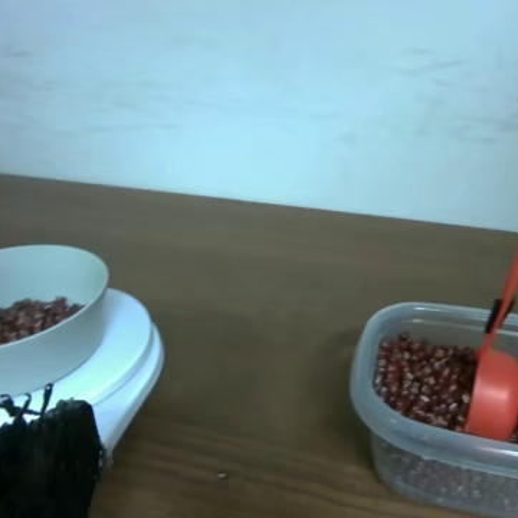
**Question:** Looking at the gripper, is the white bowl at pixel (39, 272) off to its left or its right? Format: JSON
**Answer:** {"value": "left"}

**Question:** Along the line the hand is pointing, how far ahead of the fingertips does the scoop at pixel (494, 412) lie in centimeters? Format: JSON
**Answer:** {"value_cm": 13}

**Question:** Is the target, the scoop at pixel (494, 412), left or right of where the fingers are? Format: JSON
**Answer:** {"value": "right"}

**Question:** Advance the TCP 10 centimetres along its approach direction: would it remain short of the white bowl at pixel (39, 272)? Format: JSON
**Answer:** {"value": true}

